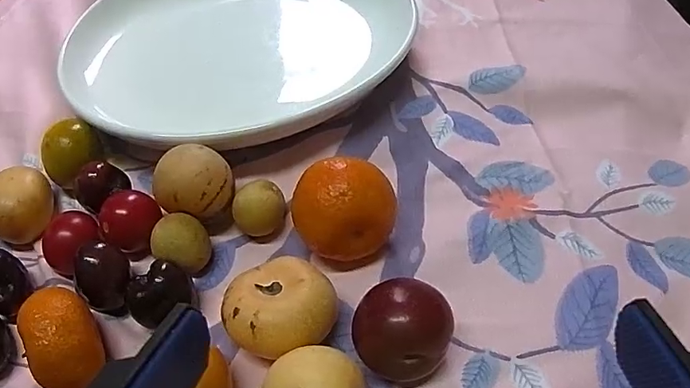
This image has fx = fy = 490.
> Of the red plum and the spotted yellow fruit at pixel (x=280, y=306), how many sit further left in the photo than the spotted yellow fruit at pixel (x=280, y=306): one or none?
None.
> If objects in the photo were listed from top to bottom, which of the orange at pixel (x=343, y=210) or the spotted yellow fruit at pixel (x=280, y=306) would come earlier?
The orange.
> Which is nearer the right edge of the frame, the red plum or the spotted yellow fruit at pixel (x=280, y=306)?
The red plum.
